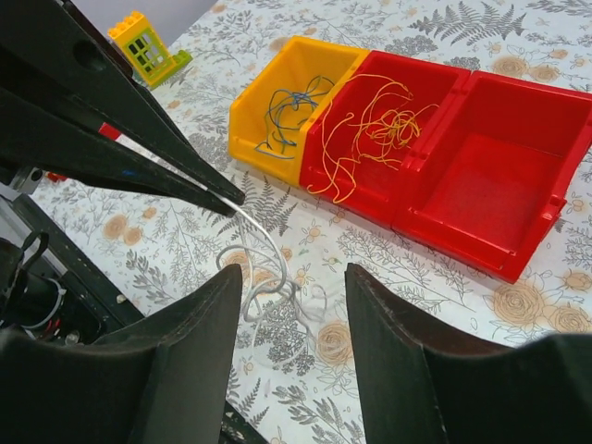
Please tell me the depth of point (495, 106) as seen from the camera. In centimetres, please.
~38.1 centimetres
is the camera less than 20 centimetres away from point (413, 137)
no
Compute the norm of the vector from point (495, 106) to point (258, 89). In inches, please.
~10.9 inches
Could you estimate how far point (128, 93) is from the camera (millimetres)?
~124 millimetres
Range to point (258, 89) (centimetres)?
~46.8 centimetres
